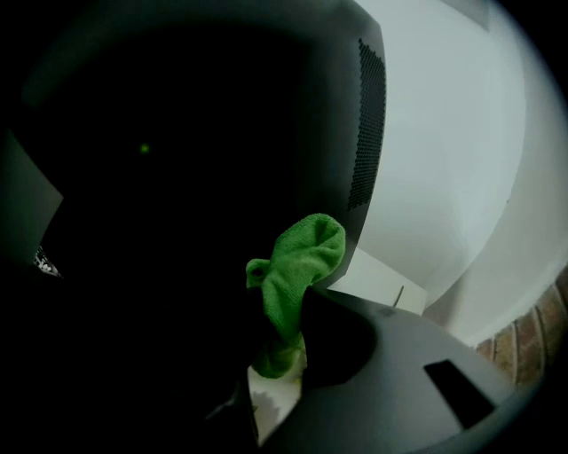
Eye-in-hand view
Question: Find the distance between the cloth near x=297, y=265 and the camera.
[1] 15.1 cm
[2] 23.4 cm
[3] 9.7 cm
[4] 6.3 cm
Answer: 3

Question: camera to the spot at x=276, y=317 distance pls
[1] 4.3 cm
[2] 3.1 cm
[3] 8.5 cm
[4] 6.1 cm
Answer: 3

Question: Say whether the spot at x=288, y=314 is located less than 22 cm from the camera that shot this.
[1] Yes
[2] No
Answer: 1

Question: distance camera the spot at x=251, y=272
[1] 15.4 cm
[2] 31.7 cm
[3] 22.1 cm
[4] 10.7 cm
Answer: 4

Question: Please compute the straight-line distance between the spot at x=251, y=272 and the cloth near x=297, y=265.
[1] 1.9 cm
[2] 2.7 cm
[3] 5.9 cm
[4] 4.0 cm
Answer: 4

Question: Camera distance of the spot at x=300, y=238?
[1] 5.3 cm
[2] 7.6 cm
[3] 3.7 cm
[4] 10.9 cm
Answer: 4

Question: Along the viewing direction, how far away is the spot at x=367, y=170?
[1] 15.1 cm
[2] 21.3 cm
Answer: 1

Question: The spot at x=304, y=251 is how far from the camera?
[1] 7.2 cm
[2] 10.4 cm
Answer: 2

